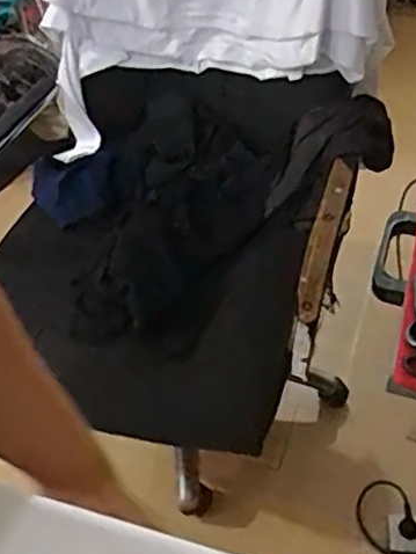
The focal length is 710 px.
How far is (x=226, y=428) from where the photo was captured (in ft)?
3.703

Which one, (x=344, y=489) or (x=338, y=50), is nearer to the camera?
(x=338, y=50)

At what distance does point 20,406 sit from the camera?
49.8cm

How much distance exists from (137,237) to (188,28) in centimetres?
40.0

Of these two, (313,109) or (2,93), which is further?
(2,93)

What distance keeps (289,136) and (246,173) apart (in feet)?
0.407

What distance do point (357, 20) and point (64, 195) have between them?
2.182ft

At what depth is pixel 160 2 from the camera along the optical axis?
1.272 m

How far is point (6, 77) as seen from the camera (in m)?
2.301

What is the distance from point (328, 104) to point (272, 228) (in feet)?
0.842

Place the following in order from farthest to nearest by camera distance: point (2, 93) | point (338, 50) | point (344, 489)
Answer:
point (2, 93) → point (344, 489) → point (338, 50)

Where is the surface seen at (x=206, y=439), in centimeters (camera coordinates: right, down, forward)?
(0.0, 24.8, 113.9)

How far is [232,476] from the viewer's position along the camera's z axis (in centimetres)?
153.0

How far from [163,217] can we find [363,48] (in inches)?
19.20

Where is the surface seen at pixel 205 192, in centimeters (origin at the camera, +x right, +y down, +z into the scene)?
(-0.4, -16.4, 137.6)

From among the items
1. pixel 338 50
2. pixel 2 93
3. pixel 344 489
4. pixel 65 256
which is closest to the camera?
pixel 338 50

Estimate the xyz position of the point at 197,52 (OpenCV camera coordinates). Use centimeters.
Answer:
(-2.1, -42.4, 130.9)

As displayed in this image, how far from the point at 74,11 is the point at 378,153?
61.5 cm

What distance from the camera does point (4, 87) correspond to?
7.522 ft

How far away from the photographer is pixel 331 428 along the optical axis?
5.005ft

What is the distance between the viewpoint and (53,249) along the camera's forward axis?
128.4 centimetres

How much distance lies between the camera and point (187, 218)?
135.1 centimetres
